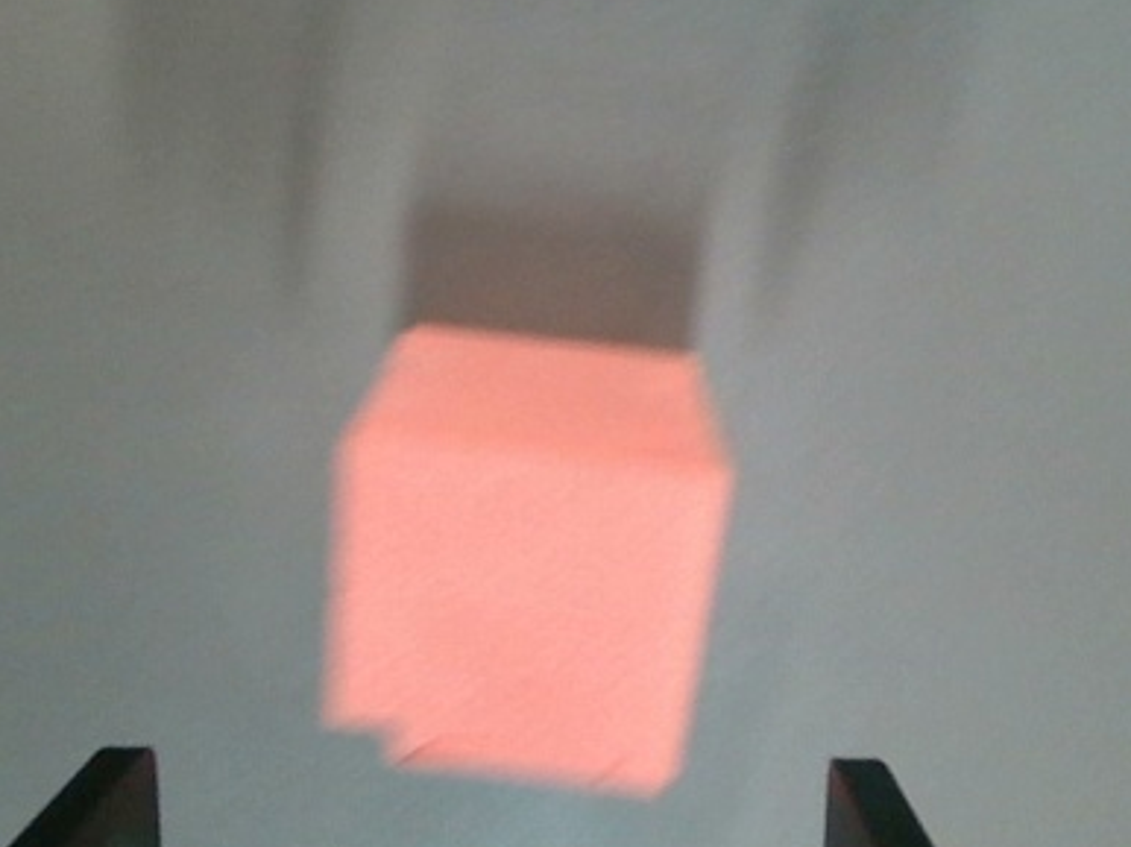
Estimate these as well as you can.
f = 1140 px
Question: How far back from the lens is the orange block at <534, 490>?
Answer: 0.18 metres

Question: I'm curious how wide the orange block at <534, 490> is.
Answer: 0.06 metres

